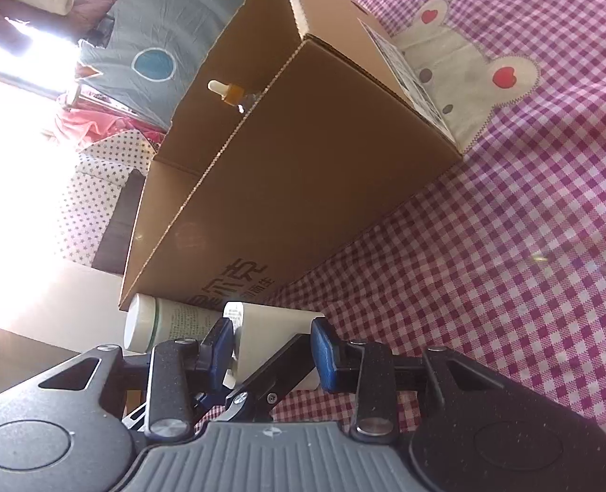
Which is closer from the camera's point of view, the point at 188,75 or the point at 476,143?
the point at 476,143

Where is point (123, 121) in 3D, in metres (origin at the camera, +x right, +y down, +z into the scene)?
(-0.953, -0.673, 1.649)

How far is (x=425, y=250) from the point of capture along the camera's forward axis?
185 mm

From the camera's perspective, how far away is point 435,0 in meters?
0.222

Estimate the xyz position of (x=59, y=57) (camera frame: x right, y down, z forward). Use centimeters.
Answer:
(-138.8, -110.6, 147.7)

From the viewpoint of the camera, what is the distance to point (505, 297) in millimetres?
139

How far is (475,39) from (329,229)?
16.4cm

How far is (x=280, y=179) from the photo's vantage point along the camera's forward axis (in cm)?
18.0

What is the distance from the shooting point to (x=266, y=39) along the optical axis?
0.300 m

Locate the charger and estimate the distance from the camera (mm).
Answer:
(276, 324), 143 mm

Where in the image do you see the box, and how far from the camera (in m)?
[312,183], 0.185 m

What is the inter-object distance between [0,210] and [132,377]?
194.2 centimetres

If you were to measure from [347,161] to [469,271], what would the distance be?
0.266 ft

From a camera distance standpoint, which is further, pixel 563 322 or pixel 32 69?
pixel 32 69

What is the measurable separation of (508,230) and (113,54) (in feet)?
5.878

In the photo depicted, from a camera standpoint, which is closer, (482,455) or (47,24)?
(482,455)

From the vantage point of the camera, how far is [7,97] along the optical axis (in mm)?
1484

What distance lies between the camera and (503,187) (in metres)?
0.152

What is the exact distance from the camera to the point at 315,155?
0.550 feet
